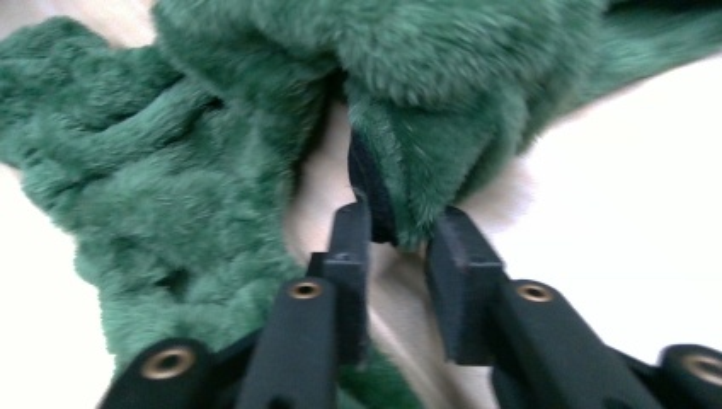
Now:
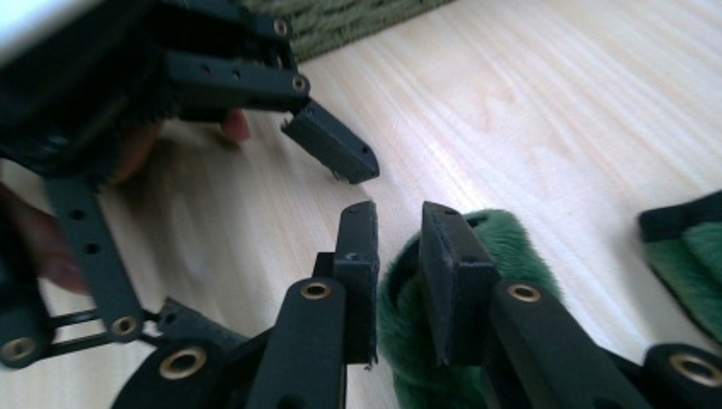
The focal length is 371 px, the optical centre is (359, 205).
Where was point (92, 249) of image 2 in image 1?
moved
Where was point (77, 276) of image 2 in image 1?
moved
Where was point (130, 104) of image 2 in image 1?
moved
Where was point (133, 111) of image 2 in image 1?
moved
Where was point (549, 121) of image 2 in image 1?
out of view
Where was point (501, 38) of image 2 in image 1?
out of view
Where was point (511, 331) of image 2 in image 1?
on the gripper
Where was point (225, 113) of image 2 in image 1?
out of view
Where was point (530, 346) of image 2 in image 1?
on the gripper
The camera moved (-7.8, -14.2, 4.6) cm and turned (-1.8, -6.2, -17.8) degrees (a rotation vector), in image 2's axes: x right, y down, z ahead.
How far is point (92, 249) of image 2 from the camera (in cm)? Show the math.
In image 1: it moved, so can't triangulate
Estimated depth ~ 10.6 cm
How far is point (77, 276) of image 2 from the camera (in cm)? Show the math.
In image 1: it moved, so can't triangulate
Estimated depth ~ 11.0 cm
